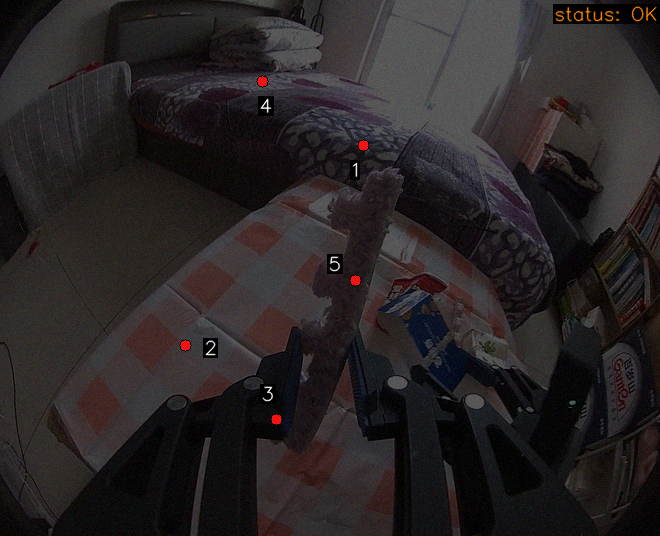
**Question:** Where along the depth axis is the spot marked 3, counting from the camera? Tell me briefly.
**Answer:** Looks like 66 mm.

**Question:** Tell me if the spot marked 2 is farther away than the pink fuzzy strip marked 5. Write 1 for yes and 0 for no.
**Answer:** 1

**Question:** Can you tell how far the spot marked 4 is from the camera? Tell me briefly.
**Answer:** Approximately 919 mm.

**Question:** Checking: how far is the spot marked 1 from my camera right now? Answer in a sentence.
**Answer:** It's roughly 546 mm from the lens.

